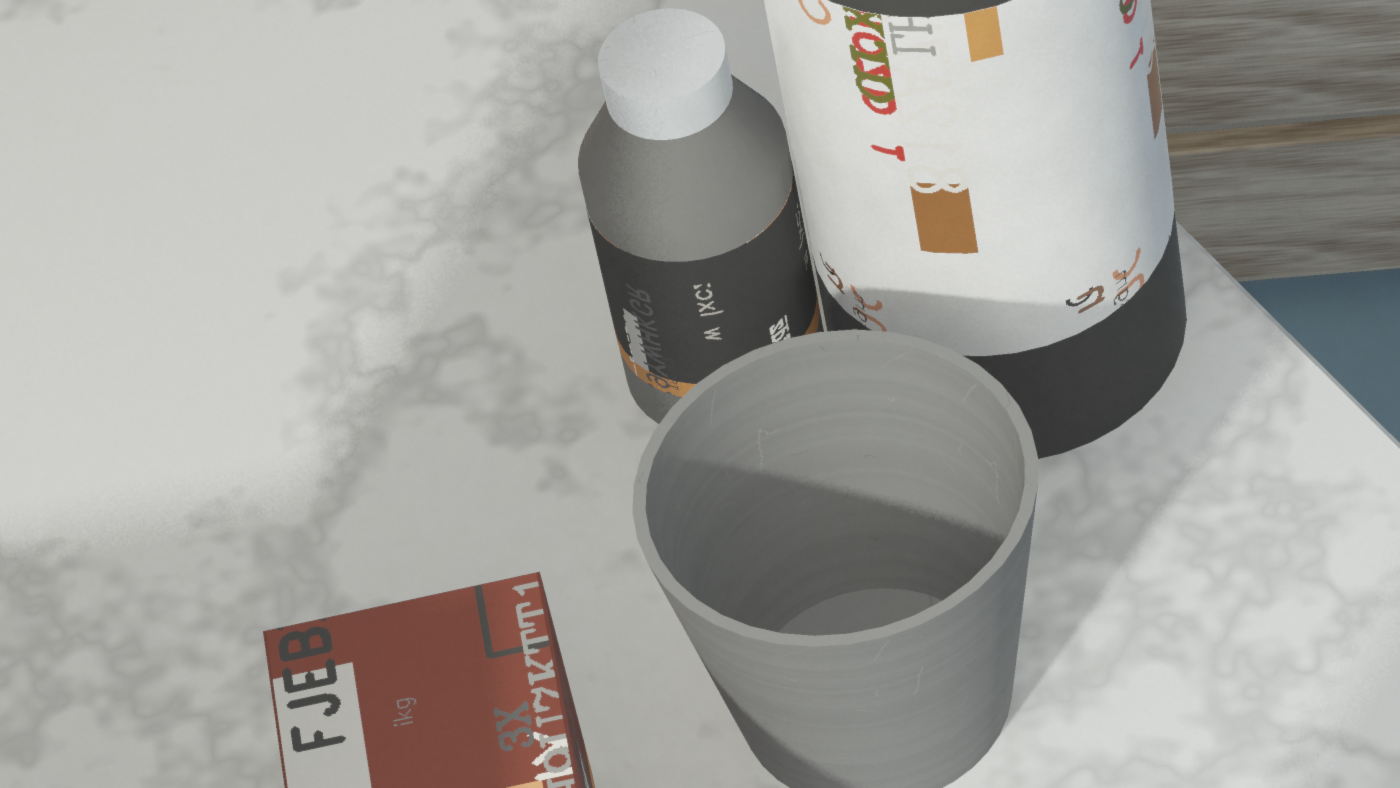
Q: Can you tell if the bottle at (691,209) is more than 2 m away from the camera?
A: no
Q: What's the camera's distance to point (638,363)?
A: 1.39 m
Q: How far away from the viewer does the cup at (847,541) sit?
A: 1.35 m
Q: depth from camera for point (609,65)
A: 1.34 m
